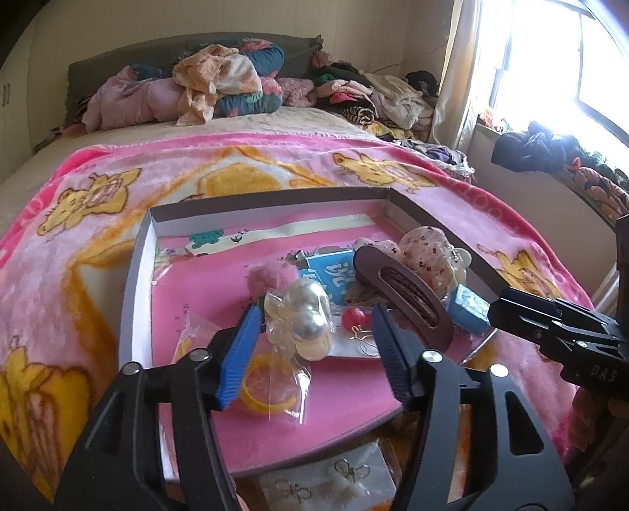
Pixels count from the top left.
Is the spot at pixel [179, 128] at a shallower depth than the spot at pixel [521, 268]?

no

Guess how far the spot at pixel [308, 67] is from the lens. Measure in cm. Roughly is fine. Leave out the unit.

151

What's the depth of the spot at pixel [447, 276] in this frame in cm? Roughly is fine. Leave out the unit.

19

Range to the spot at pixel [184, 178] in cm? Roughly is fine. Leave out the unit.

33

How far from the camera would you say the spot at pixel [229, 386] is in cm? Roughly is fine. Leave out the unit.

7

